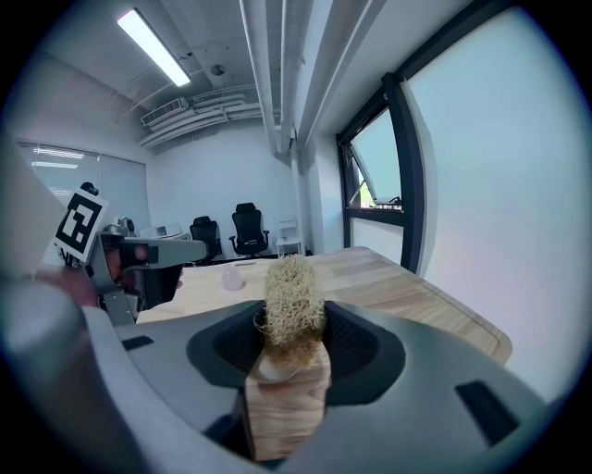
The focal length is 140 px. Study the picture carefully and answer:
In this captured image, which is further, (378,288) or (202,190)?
(202,190)

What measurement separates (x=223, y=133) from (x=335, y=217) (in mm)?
2703

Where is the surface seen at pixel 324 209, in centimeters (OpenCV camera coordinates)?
(30.9, -28.1, 154.8)

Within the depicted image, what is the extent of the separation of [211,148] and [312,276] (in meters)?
3.25

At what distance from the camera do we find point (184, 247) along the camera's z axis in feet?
0.46

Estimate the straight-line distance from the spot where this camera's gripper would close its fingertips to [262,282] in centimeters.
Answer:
44.6

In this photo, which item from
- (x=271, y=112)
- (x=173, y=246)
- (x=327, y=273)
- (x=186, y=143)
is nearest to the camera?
(x=173, y=246)

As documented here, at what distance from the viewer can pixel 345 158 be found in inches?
55.56

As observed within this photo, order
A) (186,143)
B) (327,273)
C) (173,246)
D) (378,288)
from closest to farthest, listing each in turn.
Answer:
(173,246) < (378,288) < (327,273) < (186,143)

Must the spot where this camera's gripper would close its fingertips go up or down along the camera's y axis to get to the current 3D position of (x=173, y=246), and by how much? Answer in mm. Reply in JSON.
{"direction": "up", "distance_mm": 39}

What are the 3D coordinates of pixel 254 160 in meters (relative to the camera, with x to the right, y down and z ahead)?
(-0.796, -1.394, 2.391)

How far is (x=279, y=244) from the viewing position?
2.26 meters

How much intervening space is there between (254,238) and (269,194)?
85.2 cm

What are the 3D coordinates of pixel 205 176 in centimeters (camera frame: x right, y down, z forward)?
(-179.6, -114.5, 234.1)

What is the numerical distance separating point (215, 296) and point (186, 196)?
2.93 m

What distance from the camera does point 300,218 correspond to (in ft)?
7.27

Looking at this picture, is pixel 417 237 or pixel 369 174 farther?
pixel 369 174

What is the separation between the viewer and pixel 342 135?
1.32 m

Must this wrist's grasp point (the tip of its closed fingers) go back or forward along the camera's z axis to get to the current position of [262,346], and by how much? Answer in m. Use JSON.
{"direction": "back", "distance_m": 0.024}

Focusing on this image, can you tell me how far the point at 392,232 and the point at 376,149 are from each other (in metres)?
0.78

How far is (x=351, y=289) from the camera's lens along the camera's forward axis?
1.345 ft

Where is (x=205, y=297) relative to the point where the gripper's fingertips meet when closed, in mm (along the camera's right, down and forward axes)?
(-321, 175, 318)

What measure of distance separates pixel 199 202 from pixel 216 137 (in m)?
1.35

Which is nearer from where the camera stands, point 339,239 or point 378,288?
point 378,288

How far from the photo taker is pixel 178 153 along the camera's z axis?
7.126ft

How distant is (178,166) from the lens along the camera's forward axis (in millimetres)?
2228

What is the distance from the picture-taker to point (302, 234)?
7.503 ft
